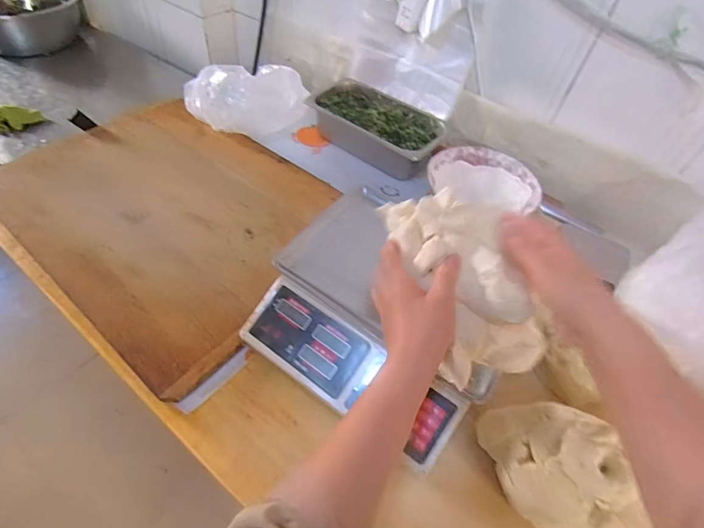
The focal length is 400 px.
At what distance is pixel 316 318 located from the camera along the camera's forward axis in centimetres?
57.1

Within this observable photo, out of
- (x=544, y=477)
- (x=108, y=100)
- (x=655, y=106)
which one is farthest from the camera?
(x=108, y=100)

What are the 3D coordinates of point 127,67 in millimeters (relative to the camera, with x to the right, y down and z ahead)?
(-713, -621, 1229)

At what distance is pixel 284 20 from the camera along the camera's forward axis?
40.65 inches

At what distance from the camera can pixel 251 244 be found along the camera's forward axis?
0.704 meters

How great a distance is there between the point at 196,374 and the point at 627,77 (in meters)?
0.870

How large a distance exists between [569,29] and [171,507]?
1510 millimetres

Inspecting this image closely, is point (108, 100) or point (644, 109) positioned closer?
point (644, 109)

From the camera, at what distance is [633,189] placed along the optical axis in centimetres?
79.7

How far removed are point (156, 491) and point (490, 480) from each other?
107.2 centimetres

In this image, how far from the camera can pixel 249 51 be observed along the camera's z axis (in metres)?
1.211

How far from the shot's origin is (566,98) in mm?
812

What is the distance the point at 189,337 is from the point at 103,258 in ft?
0.721

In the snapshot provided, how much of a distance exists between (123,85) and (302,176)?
2.554ft

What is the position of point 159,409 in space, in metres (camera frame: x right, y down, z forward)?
(-0.269, 0.202, 0.542)

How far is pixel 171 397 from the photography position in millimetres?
536

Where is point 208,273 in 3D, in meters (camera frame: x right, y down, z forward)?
(-0.243, 0.016, 0.661)

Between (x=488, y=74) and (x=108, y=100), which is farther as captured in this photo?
(x=108, y=100)

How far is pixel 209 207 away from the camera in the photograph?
74.9 cm

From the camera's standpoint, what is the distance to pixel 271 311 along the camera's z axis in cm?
58.2

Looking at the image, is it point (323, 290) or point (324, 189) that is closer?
point (323, 290)

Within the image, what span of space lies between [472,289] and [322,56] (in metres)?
0.893

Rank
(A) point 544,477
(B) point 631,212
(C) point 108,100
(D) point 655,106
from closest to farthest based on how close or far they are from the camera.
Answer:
(A) point 544,477
(D) point 655,106
(B) point 631,212
(C) point 108,100
